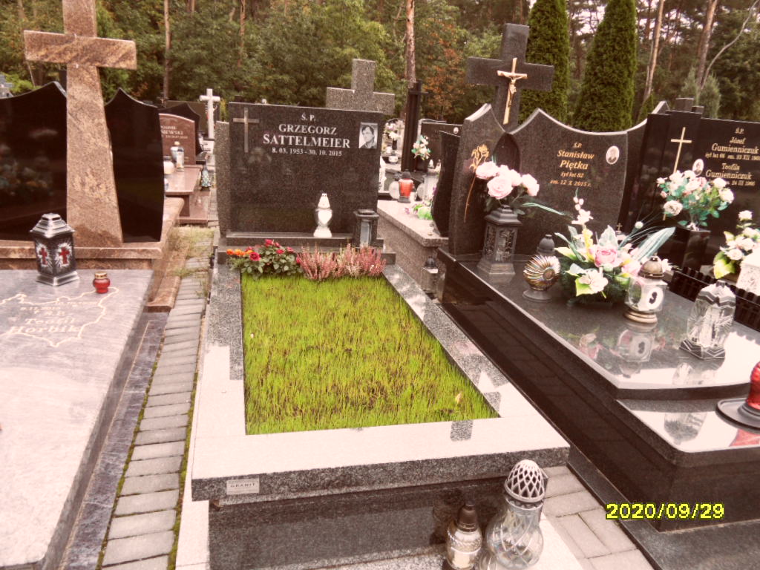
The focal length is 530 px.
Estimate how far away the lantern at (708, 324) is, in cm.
220.1
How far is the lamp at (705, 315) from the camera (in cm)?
220.1
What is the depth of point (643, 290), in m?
2.437
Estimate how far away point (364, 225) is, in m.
3.212
